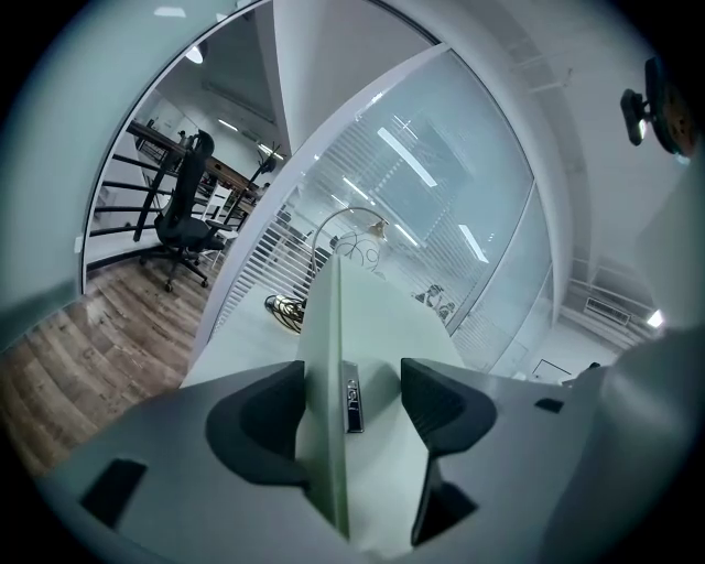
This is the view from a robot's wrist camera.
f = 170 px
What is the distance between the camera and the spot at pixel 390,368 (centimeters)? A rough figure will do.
The depth is 10 centimeters.
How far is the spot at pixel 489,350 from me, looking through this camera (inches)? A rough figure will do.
Maybe 43 inches.
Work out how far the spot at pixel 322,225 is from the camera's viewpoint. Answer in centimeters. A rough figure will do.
Roughly 46 centimeters.
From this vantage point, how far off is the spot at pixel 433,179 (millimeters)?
Looks like 574 millimeters.
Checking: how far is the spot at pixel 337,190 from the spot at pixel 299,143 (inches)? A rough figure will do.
Roughly 118 inches in a straight line.
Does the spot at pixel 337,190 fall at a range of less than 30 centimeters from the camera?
No
